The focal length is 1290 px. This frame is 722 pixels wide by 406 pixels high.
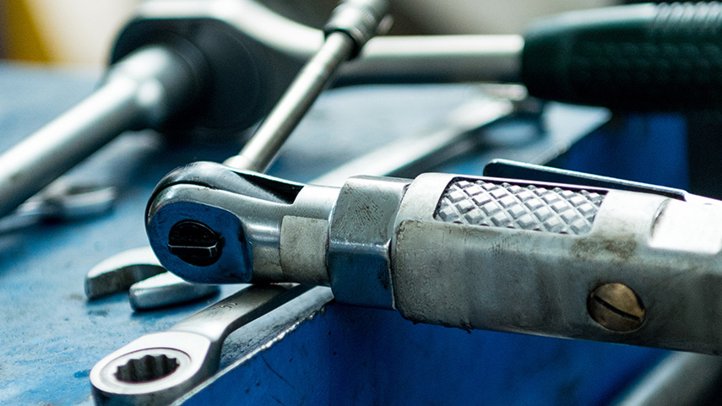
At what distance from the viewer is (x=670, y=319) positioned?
426 mm

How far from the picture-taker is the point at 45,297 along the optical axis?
57 centimetres

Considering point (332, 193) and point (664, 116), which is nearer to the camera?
point (332, 193)

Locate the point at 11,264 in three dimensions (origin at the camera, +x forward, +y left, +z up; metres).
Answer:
(0.62, 0.17, -0.03)

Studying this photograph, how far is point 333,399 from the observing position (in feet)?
1.64

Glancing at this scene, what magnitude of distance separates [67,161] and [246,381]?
10.2 inches

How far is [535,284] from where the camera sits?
44 centimetres

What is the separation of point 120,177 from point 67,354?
0.25m

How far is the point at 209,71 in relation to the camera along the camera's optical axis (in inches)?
30.6

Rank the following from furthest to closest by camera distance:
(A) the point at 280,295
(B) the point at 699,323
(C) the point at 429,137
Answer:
(C) the point at 429,137 → (A) the point at 280,295 → (B) the point at 699,323

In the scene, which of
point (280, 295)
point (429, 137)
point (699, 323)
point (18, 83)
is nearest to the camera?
point (699, 323)

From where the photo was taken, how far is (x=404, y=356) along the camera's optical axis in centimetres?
54

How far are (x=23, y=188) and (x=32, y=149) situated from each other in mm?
24

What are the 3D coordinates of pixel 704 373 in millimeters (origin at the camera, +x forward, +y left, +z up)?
(745, -199, -99)

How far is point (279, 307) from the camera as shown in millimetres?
508

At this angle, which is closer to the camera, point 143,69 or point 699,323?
point 699,323

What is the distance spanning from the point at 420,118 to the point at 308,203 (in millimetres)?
336

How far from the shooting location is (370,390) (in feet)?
1.71

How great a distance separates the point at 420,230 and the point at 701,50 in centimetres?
27

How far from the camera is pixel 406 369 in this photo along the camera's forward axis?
1.78 feet

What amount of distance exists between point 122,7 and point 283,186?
2213mm

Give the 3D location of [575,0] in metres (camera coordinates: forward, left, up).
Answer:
(3.01, -0.50, 0.47)

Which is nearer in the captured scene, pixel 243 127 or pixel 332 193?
pixel 332 193
